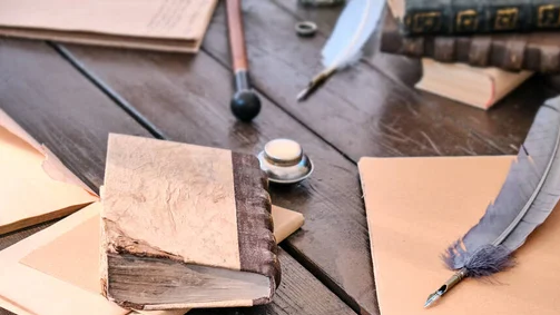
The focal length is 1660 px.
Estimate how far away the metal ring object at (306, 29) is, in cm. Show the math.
Edge pixels: (294, 28), (317, 28)
Actual span ~ 2.7 cm
Span in pixels = 317 - 294 = 23 px
Distance = focal length * actual span / span in pixels = 1660 * 2.7 / 23 = 194.9 cm
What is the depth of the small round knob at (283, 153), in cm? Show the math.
Edge pixels: (262, 151), (303, 152)
Actual span ~ 4.0 cm
Span in pixels = sqrt((303 - 262)**2 + (152 - 151)**2) = 41 px
Distance = focal length * actual span / span in pixels = 1660 * 4.0 / 41 = 162.0 cm
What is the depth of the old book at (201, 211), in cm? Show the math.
Edge pixels: (102, 221), (273, 221)
Actual span ~ 15.6 cm
Span in pixels = 273 - 102 = 171 px
Distance = focal length * actual span / span in pixels = 1660 * 15.6 / 171 = 151.4 cm
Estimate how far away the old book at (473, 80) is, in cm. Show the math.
Edge pixels: (421, 59), (533, 74)
Actual span ~ 12.4 cm
Span in pixels = sqrt((533 - 421)**2 + (74 - 59)**2) = 113 px
Distance = focal length * actual span / span in pixels = 1660 * 12.4 / 113 = 182.2 cm
